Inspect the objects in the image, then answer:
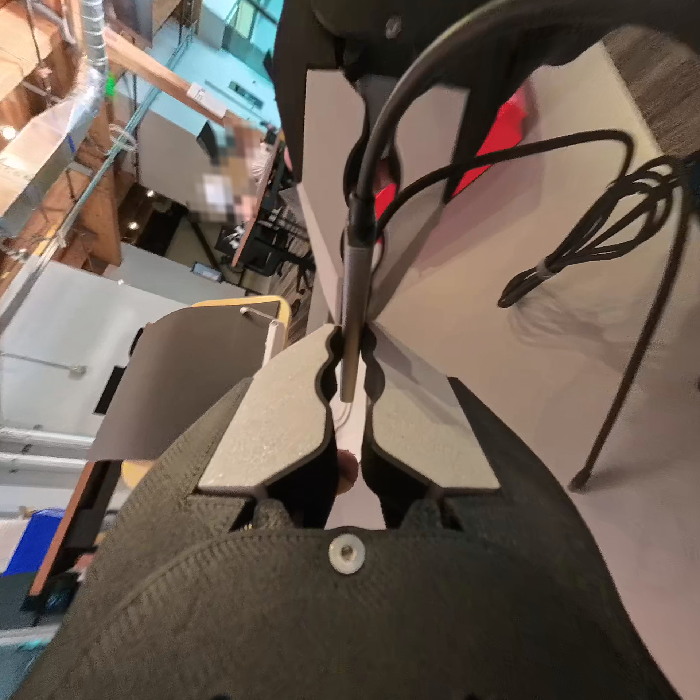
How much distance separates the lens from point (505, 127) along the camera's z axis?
0.364 meters

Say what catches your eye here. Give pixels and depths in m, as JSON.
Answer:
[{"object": "grey hub", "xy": [354, 302], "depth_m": 0.104}, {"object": "tabletop", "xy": [530, 397], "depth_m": 0.280}]

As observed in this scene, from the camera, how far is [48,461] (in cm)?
321.0

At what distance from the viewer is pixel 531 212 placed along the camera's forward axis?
0.338 meters

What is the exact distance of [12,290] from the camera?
352.6 centimetres

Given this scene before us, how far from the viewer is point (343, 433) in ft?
1.771

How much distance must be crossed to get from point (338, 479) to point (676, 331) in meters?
0.266

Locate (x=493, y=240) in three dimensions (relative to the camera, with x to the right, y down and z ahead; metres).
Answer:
(0.183, -0.139, 0.373)

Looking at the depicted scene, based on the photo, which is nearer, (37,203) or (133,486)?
(133,486)

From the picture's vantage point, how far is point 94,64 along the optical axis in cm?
315.5

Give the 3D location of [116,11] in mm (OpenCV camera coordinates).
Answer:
(-2653, -3835, 3331)

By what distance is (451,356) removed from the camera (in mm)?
379

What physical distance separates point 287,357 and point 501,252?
0.352 m

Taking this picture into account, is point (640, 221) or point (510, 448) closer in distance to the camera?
point (510, 448)

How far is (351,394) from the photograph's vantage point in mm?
145

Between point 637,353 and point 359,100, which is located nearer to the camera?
point 359,100

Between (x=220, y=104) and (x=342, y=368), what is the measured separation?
5.179 m

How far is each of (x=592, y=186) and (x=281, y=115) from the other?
32.1 centimetres
